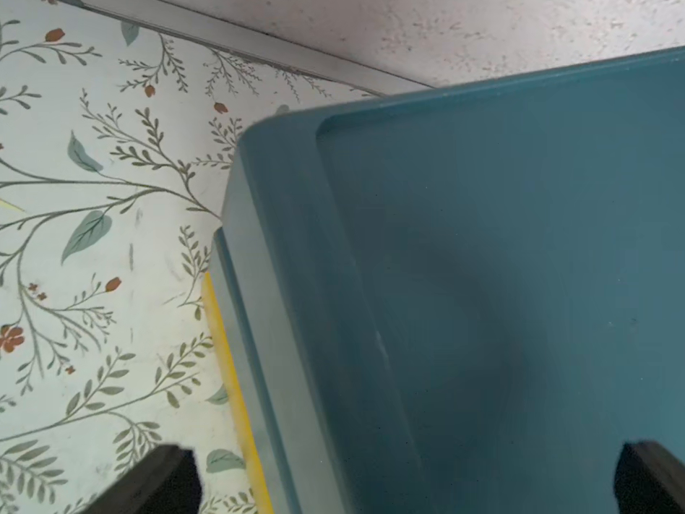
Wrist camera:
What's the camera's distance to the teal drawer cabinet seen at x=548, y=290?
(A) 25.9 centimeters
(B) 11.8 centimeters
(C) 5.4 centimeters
B
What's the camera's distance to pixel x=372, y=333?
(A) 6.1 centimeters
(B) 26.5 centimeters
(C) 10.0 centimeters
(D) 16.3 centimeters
C
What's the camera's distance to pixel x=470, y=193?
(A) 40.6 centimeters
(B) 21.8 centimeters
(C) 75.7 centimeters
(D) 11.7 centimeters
D
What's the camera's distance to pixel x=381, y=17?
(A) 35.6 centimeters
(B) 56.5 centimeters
A
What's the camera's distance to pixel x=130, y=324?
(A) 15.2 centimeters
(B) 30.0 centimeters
B
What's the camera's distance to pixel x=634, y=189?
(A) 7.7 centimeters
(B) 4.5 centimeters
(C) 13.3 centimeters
C
